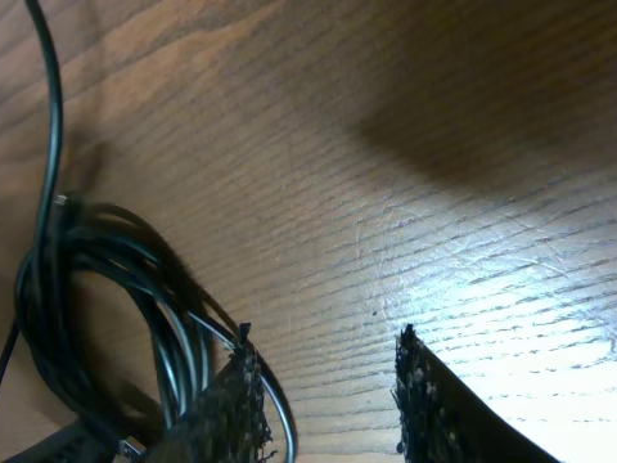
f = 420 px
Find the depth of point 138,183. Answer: The depth is 18.4cm.
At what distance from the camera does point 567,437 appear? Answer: Maybe 13.8cm.
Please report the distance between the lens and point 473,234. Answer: The camera is 13.2cm from point 473,234.
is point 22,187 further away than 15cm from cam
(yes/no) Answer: yes
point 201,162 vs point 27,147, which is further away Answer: Point 27,147 is deeper.
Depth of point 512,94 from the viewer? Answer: 11.7cm.
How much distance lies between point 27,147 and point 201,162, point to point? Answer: About 10.4cm.
